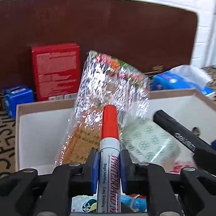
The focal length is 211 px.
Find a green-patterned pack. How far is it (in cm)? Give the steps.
Location: (145, 144)
Endpoints: (124, 126), (173, 165)
Size in pixels = sqrt((173 - 124)^2 + (165 - 126)^2) = 63 px
True size: about 8.7 cm
Depth = focal length * true size / size in pixels = 211 * 8.7 / 63 = 29.1 cm
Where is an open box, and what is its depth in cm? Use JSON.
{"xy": [44, 107], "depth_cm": 25.8}
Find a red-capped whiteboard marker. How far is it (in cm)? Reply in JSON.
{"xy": [109, 158], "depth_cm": 13.5}
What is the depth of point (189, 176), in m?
0.09
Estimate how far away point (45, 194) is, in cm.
7.2
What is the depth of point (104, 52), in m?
0.53
